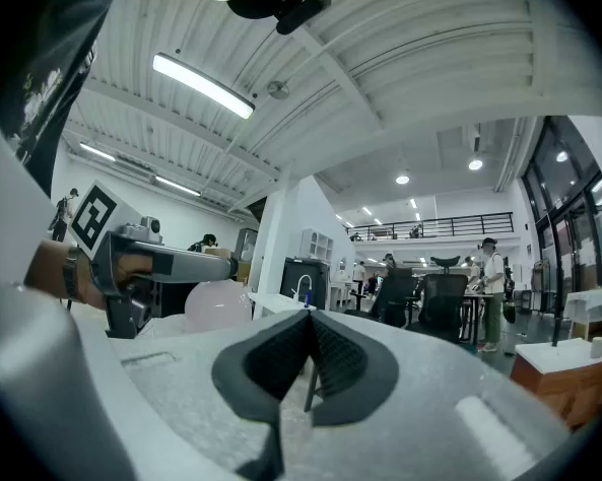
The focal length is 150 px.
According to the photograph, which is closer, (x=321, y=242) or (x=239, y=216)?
(x=321, y=242)

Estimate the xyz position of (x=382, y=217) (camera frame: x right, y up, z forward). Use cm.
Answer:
(476.6, 132.3, 820.9)

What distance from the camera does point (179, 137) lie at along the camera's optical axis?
6.364 ft

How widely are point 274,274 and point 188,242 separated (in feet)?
12.489

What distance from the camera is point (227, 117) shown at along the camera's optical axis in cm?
159.1

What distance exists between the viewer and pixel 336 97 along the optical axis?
119.9cm

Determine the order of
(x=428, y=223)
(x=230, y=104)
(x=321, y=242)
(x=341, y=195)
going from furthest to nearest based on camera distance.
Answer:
(x=341, y=195) → (x=428, y=223) → (x=321, y=242) → (x=230, y=104)

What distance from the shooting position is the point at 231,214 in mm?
4899

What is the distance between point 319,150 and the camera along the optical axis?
1.926 meters

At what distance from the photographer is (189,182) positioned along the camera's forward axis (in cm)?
352.7

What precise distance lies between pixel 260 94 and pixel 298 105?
0.450 meters

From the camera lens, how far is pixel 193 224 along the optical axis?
4.322 meters

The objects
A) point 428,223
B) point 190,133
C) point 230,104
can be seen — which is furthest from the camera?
point 428,223

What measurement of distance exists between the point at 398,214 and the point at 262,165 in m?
7.996

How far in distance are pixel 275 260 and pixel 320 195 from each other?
2.901 m

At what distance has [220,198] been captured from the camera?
4.421m

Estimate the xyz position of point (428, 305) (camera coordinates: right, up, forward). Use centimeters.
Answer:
(145.2, -77.0, 135.5)

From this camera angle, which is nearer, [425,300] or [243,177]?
[425,300]

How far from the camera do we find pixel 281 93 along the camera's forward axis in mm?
1033

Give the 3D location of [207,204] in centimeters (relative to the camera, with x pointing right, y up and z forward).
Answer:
(-311.3, 117.2, 457.5)

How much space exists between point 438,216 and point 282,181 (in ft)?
22.875

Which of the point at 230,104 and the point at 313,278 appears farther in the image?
the point at 313,278

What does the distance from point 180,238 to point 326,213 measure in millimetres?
4604
